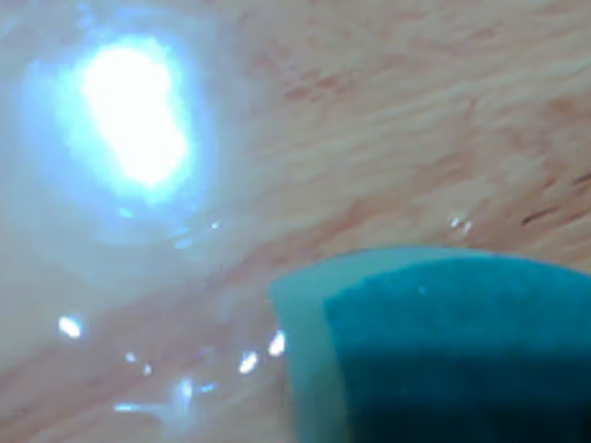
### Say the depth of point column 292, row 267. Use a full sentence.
From the lens, point column 292, row 267 is about 22.6 cm away.

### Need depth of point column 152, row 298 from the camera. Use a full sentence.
The distance from the camera to point column 152, row 298 is 22.4 cm.

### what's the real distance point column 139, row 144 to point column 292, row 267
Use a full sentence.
The segment joining point column 139, row 144 and point column 292, row 267 has a length of 3.8 cm.

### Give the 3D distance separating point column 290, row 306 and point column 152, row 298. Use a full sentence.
The direct distance between point column 290, row 306 and point column 152, row 298 works out to 2.7 cm.

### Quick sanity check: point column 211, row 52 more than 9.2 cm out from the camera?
yes

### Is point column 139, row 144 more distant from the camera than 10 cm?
yes

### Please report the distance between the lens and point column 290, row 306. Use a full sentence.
The depth of point column 290, row 306 is 21.9 cm.

